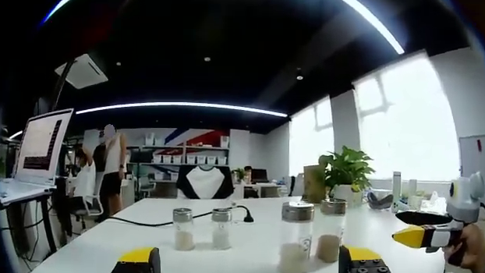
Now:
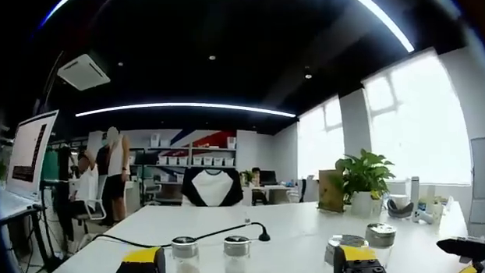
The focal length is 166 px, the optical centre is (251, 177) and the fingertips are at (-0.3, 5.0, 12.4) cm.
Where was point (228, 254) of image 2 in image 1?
[216, 220]
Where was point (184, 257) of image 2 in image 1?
[181, 222]
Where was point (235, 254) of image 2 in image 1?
[221, 220]
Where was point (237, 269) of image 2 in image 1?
[223, 232]
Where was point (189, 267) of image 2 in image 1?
[185, 234]
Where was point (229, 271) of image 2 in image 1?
[216, 235]
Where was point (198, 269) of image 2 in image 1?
[192, 236]
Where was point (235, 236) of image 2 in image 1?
[221, 208]
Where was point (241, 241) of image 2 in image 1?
[225, 211]
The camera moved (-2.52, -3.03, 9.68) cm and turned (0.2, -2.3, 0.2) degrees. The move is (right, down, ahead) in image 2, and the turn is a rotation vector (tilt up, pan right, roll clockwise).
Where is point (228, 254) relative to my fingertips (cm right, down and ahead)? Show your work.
In image 1: (216, 220)
Lens distortion: too large to triangulate
Depth by eye ≈ 24.5 cm
Right of the camera ≈ -3.6 cm
Down from the camera ≈ 12.5 cm
Offset = (right, down, depth) − fingertips = (-3.6, 12.5, 24.5) − (-0.3, 5.0, 12.4) = (-3.3, 7.5, 12.1) cm
Would closing now pinch that exact spot? no
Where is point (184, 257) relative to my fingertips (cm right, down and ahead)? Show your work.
In image 1: (181, 222)
Lens distortion: too large to triangulate
Depth by eye ≈ 21.9 cm
Right of the camera ≈ -10.3 cm
Down from the camera ≈ 12.5 cm
Offset = (right, down, depth) − fingertips = (-10.3, 12.5, 21.9) − (-0.3, 5.0, 12.4) = (-10.0, 7.5, 9.5) cm
Would closing now pinch that exact spot? no
